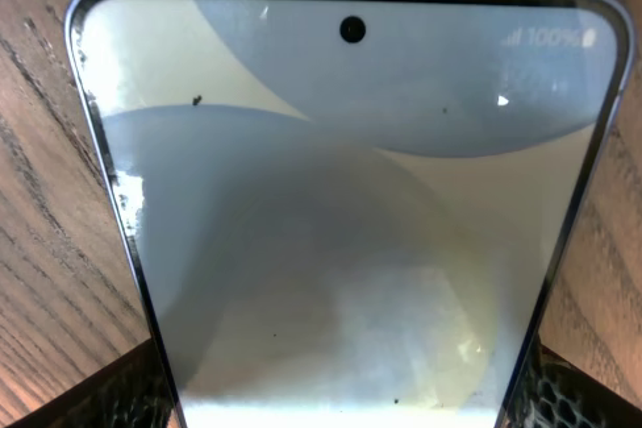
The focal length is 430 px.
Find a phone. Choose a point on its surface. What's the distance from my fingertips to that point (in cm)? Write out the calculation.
Where the fingertips would meet: pixel (346, 363), depth ~ 9.5 cm
Phone: pixel (347, 129), depth ~ 6.3 cm
Forward = object depth - fingertip depth = 6.3 - 9.5 = -3.2 cm
Right of the fingertips ~ 0.1 cm
Down from the fingertips ~ -4.6 cm
Distance = sqrt(forward**2 + right**2 + down**2) = sqrt((-3.2)**2 + 0.1**2 + (-4.6)**2) = 5.6 cm
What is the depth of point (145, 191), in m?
0.068
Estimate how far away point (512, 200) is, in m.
0.069
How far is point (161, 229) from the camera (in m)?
0.072
